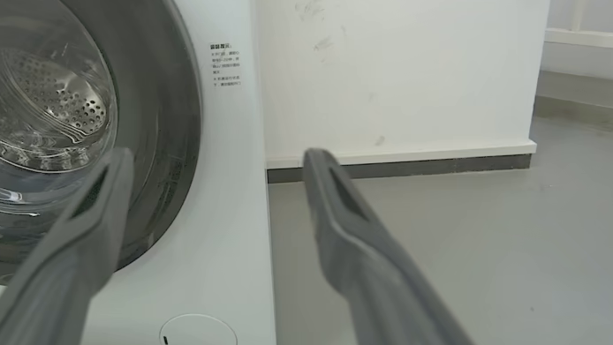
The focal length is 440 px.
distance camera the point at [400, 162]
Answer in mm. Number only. 1215
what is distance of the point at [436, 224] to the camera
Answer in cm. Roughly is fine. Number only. 105
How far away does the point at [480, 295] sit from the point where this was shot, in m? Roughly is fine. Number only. 0.87
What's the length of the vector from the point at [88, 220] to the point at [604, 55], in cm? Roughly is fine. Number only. 185
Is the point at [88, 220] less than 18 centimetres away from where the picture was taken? Yep
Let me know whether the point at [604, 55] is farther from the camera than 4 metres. Nope
